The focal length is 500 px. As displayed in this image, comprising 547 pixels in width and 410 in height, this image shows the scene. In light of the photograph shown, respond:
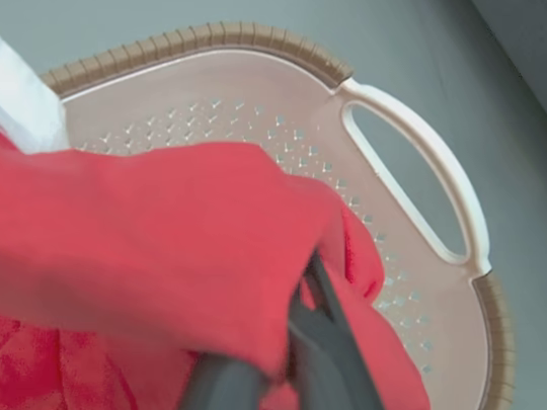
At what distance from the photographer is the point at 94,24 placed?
1.293ft

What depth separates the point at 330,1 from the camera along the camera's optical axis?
18.27 inches

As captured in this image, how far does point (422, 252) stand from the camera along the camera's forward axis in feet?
0.83

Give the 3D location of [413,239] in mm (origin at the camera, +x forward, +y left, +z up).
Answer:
(255, -72, -18)

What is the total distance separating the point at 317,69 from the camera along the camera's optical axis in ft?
0.80

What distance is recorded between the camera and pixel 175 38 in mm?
225

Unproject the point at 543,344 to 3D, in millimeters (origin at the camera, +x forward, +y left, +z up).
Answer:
(406, -226, -118)

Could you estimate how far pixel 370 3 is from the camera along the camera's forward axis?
18.72 inches

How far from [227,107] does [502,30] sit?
0.967 ft

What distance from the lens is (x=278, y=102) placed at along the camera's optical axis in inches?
10.48

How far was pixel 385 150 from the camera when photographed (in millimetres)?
423

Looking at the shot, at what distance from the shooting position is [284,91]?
0.26 metres

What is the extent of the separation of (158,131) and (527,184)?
352 millimetres

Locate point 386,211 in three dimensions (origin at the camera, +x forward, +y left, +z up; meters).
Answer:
(0.261, -0.059, -0.003)

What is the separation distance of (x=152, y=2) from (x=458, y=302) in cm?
33.6
